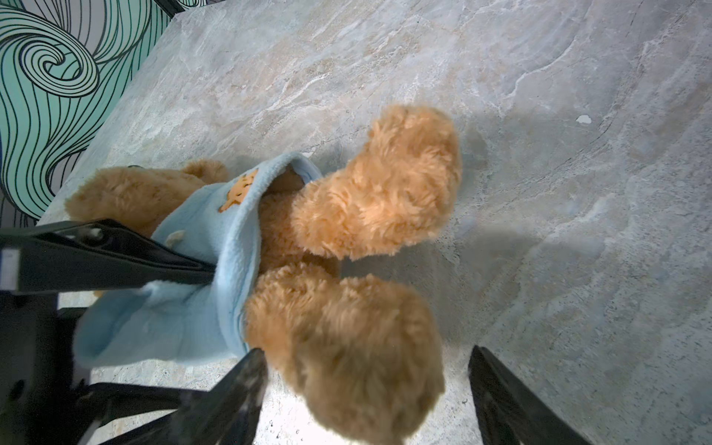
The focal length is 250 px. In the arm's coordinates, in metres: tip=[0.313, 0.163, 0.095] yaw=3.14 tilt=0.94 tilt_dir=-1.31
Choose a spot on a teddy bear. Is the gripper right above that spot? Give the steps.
Teddy bear: at (378, 185)
Where the gripper would land: (408, 352)
Error right in the image: about 0.010 m (measured in the arm's xy plane; from this camera angle, the point appears left of the landing spot)
Error up in the image: about 0.067 m
Image right, in the arm's axes = (cos(yaw), sin(yaw)) = (cos(3.14), sin(3.14)) = (-1.000, 0.002)
Image up, in the arm's axes = (-sin(yaw), cos(yaw)) = (-0.002, -1.000)
Move = error right * image right + error up * image up = 0.010 * (-1.000, 0.002) + 0.067 * (-0.002, -1.000) = (-0.010, -0.067) m
Goal = tip + move = (0.313, 0.163) + (-0.010, -0.067) = (0.303, 0.096) m
Length of the move = sqrt((-0.010)^2 + (-0.067)^2) = 0.068 m
Lined up (within 0.02 m)? 0.068 >= 0.02, so no
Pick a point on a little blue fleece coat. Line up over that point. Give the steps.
Little blue fleece coat: at (200, 320)
Where the gripper would land: (408, 352)
Error right in the image: about -0.099 m
Error up in the image: about 0.017 m
Image right, in the arm's axes = (cos(yaw), sin(yaw)) = (cos(3.14), sin(3.14)) = (-1.000, 0.002)
Image up, in the arm's axes = (-sin(yaw), cos(yaw)) = (-0.002, -1.000)
Move = error right * image right + error up * image up = -0.099 * (-1.000, 0.002) + 0.017 * (-0.002, -1.000) = (0.099, -0.017) m
Goal = tip + move = (0.313, 0.163) + (0.099, -0.017) = (0.412, 0.146) m
Length of the move = sqrt(0.099^2 + (-0.017)^2) = 0.100 m
Lined up already (within 0.02 m)? 0.100 >= 0.02, so no
